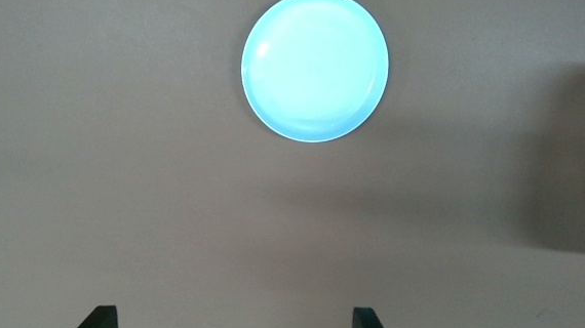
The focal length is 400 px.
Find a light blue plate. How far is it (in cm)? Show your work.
Position in the image: (314, 67)
Edges: (261, 120), (368, 13)
Apparent size = √((368 - 261)² + (120 - 13)²) = 151 px
True size ≈ 18.6 cm
Depth = focal length × true size / apparent size = 400 × 18.6 / 151 = 49.3 cm
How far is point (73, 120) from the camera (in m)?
0.556
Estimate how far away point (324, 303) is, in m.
0.609
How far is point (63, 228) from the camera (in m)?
0.599
